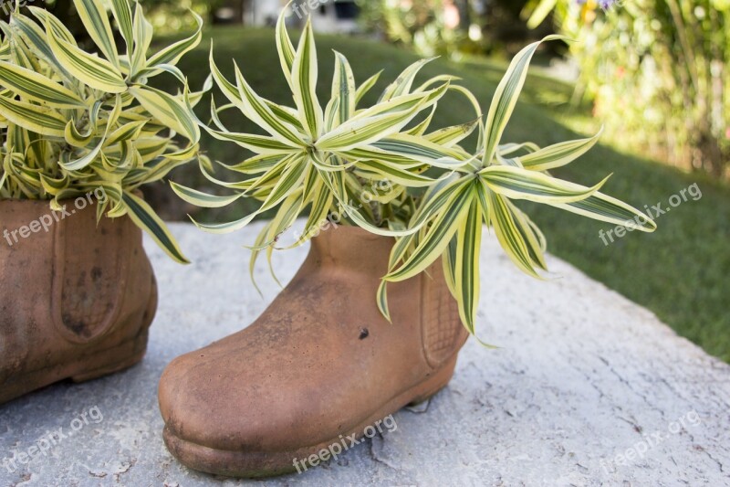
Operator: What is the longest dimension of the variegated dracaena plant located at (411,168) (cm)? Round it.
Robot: 34 cm.
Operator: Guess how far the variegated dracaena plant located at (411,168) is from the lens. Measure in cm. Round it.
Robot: 82 cm.
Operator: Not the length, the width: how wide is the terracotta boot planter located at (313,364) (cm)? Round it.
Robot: 12 cm.
